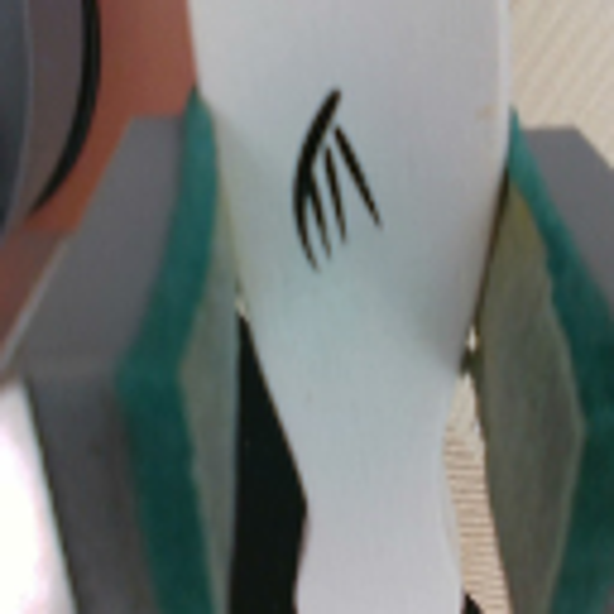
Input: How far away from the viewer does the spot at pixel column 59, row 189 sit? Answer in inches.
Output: around 9.3 inches
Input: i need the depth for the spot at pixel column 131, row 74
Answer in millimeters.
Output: around 232 millimeters
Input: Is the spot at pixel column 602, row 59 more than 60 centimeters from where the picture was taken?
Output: no
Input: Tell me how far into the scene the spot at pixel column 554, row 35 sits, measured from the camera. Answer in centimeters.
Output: around 25.3 centimeters
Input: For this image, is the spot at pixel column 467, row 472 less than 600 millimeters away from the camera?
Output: yes
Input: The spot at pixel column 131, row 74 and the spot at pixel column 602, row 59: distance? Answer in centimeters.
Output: around 20.0 centimeters
